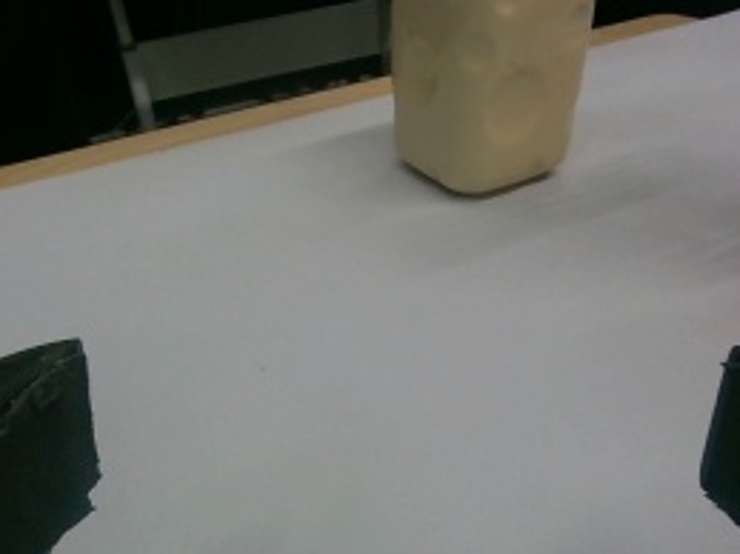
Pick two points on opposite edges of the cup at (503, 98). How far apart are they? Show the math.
Actual span ≈ 9.6 cm
Edges: (395, 98), (575, 98)
Span in the image = 575 − 395 = 180 px
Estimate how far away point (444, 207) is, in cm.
34.1
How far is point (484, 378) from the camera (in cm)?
23.7
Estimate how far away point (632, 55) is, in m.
0.52
